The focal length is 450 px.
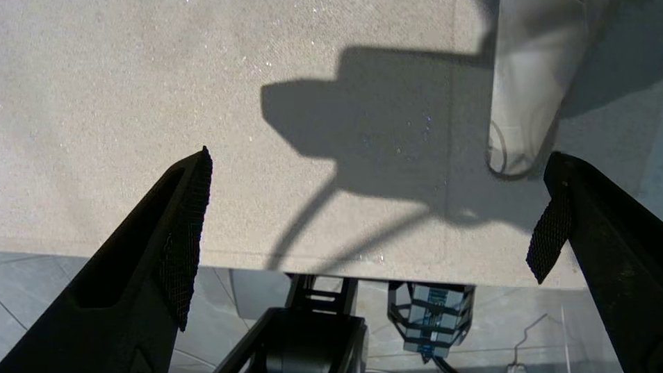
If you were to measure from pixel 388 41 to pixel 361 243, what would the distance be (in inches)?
2.97

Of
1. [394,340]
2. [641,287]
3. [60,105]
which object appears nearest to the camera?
[641,287]

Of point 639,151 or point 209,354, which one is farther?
point 209,354

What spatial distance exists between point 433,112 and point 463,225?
0.142ft

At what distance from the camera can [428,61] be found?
5.17 inches

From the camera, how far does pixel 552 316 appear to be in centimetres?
126.6

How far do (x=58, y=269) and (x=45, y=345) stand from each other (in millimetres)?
1823

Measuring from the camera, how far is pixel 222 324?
1602mm

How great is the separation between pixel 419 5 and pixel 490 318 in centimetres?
135.8

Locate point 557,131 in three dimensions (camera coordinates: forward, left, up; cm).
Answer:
(13.3, -6.8, 1.7)

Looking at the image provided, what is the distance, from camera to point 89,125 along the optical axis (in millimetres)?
168

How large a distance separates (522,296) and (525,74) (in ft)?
4.157

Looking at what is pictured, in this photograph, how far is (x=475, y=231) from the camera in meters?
0.158

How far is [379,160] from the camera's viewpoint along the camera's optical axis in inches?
5.98

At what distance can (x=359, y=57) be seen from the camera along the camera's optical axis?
134 millimetres

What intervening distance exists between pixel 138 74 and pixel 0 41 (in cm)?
5.1

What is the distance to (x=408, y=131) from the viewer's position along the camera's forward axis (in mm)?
145

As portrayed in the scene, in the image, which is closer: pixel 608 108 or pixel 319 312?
pixel 608 108

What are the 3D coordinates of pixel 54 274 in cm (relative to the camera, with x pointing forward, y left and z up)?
(163.8, 99.3, -31.7)

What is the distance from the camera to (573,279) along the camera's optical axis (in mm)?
160

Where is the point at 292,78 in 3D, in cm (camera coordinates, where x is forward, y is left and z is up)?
(14.2, 1.2, 3.4)

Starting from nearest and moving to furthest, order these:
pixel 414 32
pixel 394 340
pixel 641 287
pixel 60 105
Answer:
pixel 641 287 < pixel 414 32 < pixel 60 105 < pixel 394 340

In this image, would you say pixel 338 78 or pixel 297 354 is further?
pixel 297 354
